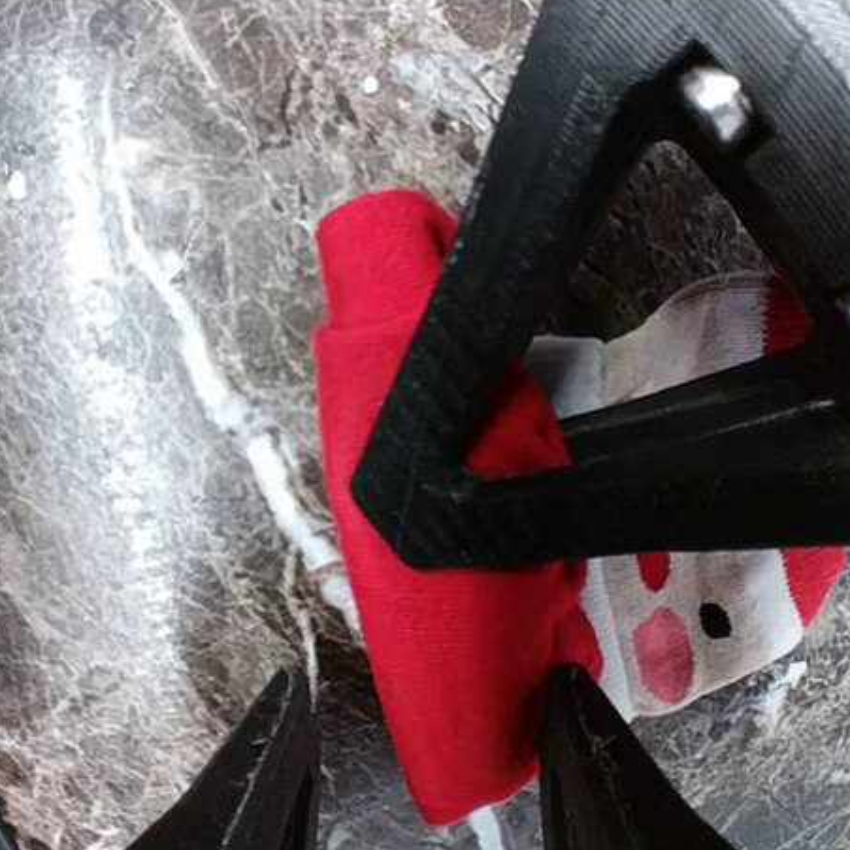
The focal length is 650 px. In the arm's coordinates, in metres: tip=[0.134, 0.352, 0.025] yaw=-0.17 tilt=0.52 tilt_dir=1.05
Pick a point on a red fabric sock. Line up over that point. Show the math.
Red fabric sock: pixel (466, 643)
Where the gripper would land: (427, 731)
Error right in the image ≈ 0.003 m
Error up in the image ≈ 0.020 m
Image right, in the arm's axes = (cos(yaw), sin(yaw)) = (cos(-0.17), sin(-0.17)) = (0.986, -0.169)
Image up, in the arm's axes = (-sin(yaw), cos(yaw)) = (0.169, 0.986)
Move = error right × image right + error up × image up = 0.003 × (0.986, -0.169) + 0.020 × (0.169, 0.986) = (0.006, 0.019) m
Target = tip + move = (0.134, 0.352) + (0.006, 0.019) = (0.140, 0.371) m
Distance to move = √(0.006² + 0.019²) = 0.01992 m
Lined up before moving (within 0.02 m)? 0.01992 < 0.02, so yes
